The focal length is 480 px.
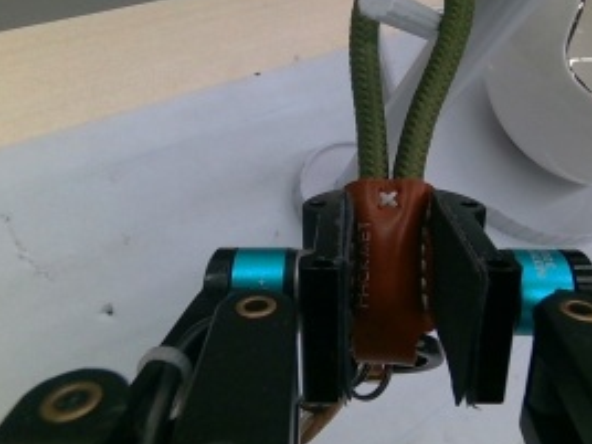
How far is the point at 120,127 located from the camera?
0.819 feet

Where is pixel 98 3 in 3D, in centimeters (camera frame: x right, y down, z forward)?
(-40.6, -45.3, 101.2)

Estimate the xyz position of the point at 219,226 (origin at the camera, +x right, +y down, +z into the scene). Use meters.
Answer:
(-0.037, 0.002, 0.242)

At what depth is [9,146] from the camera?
23.5 centimetres

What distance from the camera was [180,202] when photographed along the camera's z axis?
242 mm

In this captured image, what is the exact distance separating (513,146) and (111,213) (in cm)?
22.8

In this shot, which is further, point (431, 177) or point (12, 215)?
point (431, 177)

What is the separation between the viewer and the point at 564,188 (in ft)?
0.913

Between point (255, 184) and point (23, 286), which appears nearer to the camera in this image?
point (23, 286)

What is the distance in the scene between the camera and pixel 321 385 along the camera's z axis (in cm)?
7.9

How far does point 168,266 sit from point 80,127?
84 millimetres

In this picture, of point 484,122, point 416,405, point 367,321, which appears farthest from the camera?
point 484,122

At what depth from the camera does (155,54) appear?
290 mm

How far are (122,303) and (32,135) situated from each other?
0.350ft

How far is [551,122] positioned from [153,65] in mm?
223

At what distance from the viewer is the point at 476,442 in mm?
228

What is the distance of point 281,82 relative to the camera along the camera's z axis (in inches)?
11.01
